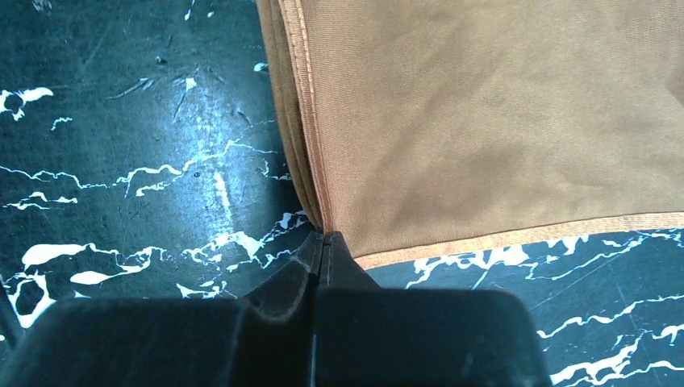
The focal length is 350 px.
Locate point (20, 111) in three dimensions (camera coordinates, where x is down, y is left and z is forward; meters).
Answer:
(-0.034, 0.127, 0.136)

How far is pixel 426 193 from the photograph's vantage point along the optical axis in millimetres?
168

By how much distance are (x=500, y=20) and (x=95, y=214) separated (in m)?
0.196

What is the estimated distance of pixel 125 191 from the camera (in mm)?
150

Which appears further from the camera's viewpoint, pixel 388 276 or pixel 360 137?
pixel 388 276

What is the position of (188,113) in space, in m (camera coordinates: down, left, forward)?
(-0.035, 0.064, 0.145)

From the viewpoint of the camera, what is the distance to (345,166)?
0.160 meters

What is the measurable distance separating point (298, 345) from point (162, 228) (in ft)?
0.413

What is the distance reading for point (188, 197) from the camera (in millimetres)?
154

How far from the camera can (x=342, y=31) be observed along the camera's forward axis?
14.5 cm

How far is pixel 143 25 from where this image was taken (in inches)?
5.27

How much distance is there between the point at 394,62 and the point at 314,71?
0.035m

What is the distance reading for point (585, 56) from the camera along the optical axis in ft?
0.529

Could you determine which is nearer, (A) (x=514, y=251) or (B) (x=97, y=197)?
(B) (x=97, y=197)

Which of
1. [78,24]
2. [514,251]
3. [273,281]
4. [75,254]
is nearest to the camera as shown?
[273,281]

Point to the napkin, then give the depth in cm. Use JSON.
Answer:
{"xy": [484, 121], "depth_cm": 16.3}

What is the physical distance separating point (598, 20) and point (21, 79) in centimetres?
24.4

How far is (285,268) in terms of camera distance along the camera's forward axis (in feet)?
0.324
